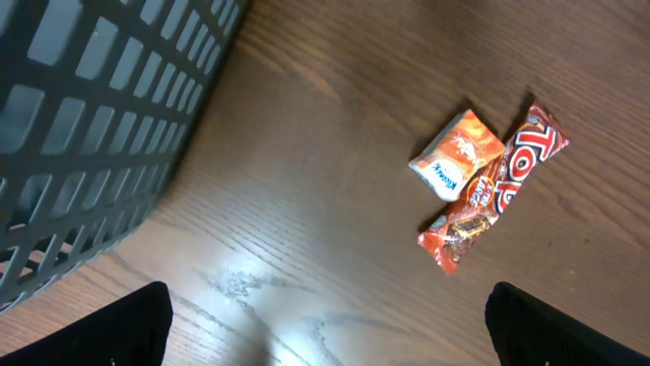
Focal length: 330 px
How much reach is still needed along the approach axis to get level with the red candy bar at (499, 188)?
(A) 37.5 cm
(B) 11.0 cm
(C) 20.3 cm
Answer:
C
depth of the orange snack packet at (458, 153)
(A) 14.8 cm
(B) 29.8 cm
Answer:
B
Say whether the arm needs to shift left or right to align with the red candy bar at (499, 188).
(A) right
(B) left
Answer:
A
